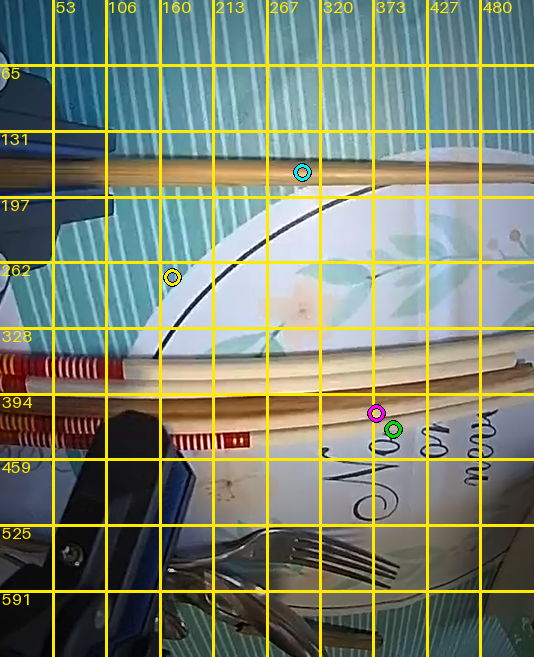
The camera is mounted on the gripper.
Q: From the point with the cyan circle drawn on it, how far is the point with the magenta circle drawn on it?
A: 8.8 centimetres
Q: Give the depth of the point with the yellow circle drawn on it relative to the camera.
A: 15.7 centimetres
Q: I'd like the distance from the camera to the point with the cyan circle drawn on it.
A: 14.5 centimetres
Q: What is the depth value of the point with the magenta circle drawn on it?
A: 18.4 centimetres
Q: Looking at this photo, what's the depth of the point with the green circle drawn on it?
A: 19.0 centimetres
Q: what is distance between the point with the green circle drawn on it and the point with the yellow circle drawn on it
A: 9.5 centimetres
